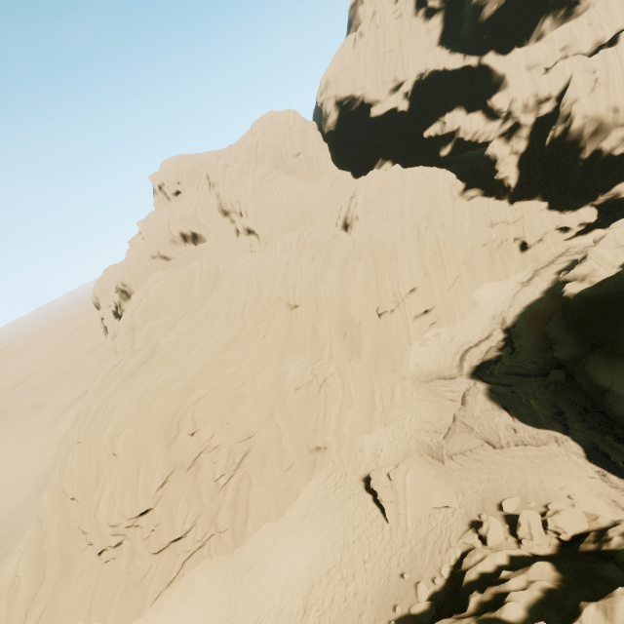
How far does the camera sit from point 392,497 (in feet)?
60.6

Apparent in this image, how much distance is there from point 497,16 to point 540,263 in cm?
2617

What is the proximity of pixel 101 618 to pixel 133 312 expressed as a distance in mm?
18715

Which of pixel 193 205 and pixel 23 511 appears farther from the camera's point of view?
pixel 193 205

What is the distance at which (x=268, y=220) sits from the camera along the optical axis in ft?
121

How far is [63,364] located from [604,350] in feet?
333

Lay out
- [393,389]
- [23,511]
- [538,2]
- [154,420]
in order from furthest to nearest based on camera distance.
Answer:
[538,2]
[23,511]
[393,389]
[154,420]

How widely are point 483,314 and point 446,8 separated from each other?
124ft

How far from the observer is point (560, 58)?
31.0 meters

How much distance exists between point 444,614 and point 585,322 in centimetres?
1910

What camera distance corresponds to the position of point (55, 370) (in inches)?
2958

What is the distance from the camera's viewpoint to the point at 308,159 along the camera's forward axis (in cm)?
4731

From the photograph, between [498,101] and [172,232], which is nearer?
[498,101]

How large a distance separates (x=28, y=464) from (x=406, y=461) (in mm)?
41341

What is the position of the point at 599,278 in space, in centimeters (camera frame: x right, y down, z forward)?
(1856, -217, 2017)

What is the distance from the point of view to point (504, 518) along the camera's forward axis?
15.5 m

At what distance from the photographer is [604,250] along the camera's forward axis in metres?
21.9

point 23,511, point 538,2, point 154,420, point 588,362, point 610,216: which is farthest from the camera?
point 610,216

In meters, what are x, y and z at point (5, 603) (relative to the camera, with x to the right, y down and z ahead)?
(-17.75, 16.85, 18.06)

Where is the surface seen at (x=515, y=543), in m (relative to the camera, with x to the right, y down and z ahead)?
(9.31, 10.60, 14.28)

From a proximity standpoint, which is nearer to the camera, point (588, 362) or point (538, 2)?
point (588, 362)

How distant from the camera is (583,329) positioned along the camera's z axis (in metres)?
21.3

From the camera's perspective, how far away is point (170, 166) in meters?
51.5
